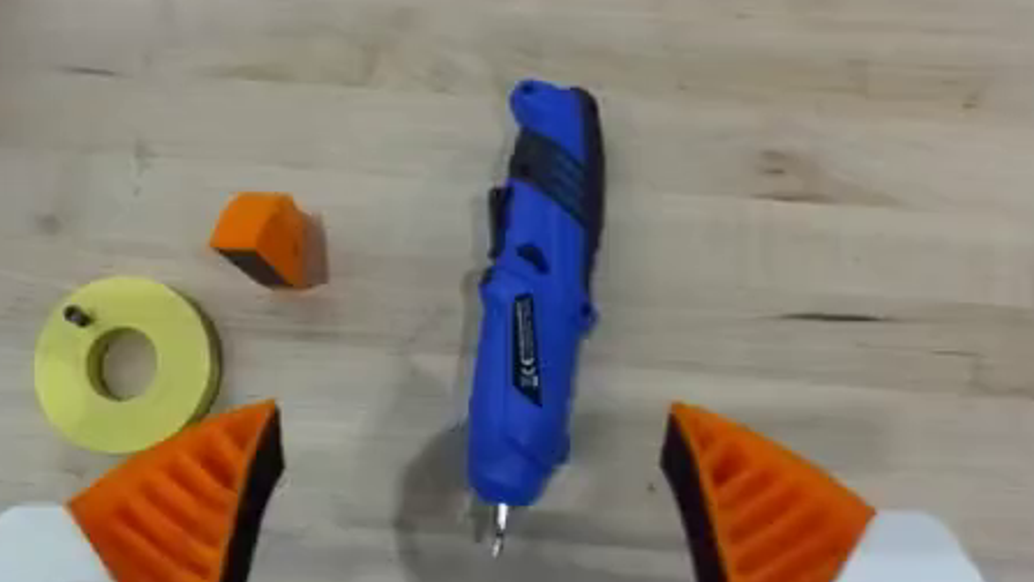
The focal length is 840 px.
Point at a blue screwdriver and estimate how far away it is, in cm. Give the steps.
Location: (545, 209)
Edges: (518, 506), (558, 85)
Apparent span = sqrt((558 - 518)**2 + (506 - 85)**2) = 423 px
True span ~ 20.2 cm
Depth = focal length * true span / apparent span = 840 * 20.2 / 423 = 40.1 cm
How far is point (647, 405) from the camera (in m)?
0.426
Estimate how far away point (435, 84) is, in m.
0.445
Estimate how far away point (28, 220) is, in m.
0.445
